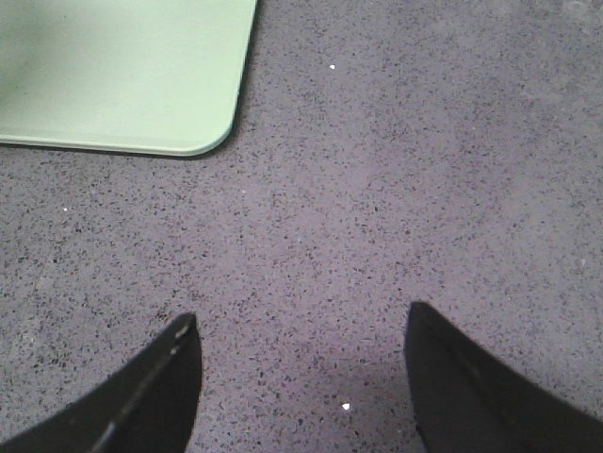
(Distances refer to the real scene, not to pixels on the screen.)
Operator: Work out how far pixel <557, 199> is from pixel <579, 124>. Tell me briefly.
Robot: From pixel <557, 199> to pixel <579, 124> it is 78 mm.
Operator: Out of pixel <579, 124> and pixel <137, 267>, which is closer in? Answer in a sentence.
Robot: Between pixel <137, 267> and pixel <579, 124>, the nearer to the camera turns out to be pixel <137, 267>.
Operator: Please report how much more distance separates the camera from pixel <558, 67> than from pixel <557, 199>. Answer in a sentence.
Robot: The camera's distance to pixel <558, 67> is greater than its distance to pixel <557, 199> by 67 mm.
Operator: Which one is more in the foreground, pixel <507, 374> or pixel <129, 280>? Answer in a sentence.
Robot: Measured from the camera, the closer of pixel <507, 374> and pixel <129, 280> is pixel <507, 374>.
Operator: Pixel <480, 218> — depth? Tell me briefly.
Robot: The distance between the lens and pixel <480, 218> is 319 mm.
